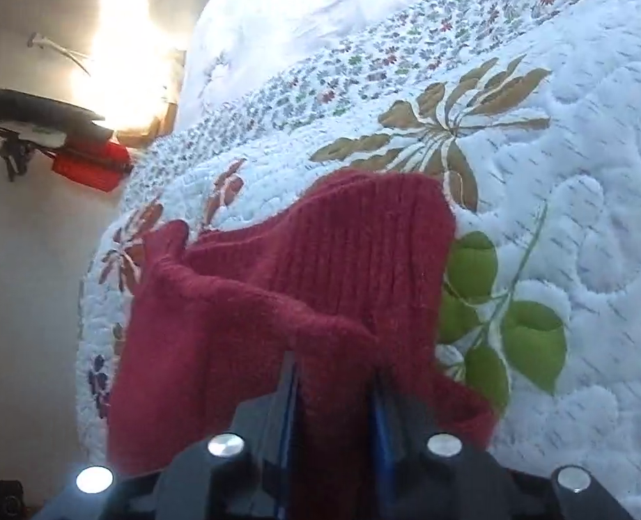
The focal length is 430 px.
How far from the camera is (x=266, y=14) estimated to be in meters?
0.882

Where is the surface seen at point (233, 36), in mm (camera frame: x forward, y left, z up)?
(1024, 236, 600)

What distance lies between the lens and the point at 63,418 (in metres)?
2.089

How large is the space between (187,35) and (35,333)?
1970mm

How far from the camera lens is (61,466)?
2013mm

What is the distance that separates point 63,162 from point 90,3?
969mm

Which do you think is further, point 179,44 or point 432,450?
point 179,44

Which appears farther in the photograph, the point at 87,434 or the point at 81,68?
the point at 81,68

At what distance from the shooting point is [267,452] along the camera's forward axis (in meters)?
0.073

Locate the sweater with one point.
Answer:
(299, 307)

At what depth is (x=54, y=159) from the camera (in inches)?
80.25

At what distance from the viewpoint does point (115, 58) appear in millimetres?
2367

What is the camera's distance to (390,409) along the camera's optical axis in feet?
0.278

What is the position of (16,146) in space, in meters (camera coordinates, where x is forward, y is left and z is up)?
(1.827, 1.647, 0.613)

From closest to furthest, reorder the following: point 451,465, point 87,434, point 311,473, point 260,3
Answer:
1. point 451,465
2. point 311,473
3. point 87,434
4. point 260,3

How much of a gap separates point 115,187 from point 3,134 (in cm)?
78.0

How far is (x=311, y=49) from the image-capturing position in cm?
67.8

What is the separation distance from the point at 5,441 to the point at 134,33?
8.357 feet
